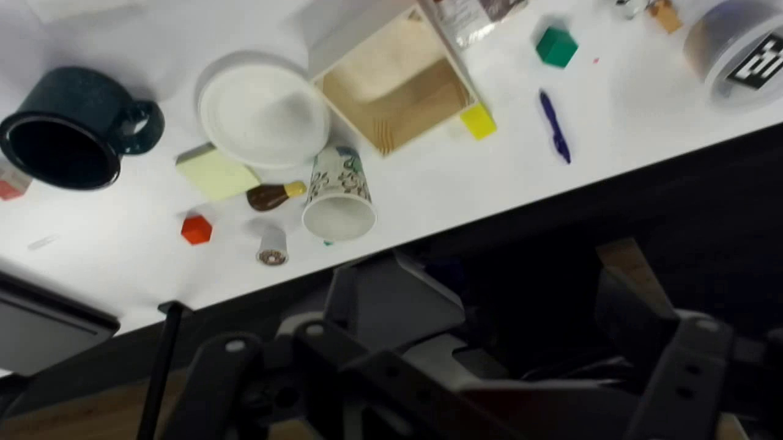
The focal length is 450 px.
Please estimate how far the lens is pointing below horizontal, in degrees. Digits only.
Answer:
39
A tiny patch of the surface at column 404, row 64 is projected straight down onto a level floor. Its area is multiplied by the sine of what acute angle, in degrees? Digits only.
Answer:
89
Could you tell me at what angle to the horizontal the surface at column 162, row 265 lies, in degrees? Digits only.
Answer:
0
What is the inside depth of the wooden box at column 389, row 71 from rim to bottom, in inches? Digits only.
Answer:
2.3
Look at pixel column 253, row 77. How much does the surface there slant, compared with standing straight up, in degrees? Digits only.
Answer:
79
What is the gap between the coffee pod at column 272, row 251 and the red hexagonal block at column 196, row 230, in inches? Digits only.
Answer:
2.8
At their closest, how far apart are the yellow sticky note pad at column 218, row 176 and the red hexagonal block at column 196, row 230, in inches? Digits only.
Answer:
2.1
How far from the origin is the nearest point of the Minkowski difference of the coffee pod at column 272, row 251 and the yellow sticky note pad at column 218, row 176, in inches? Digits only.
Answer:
3.1
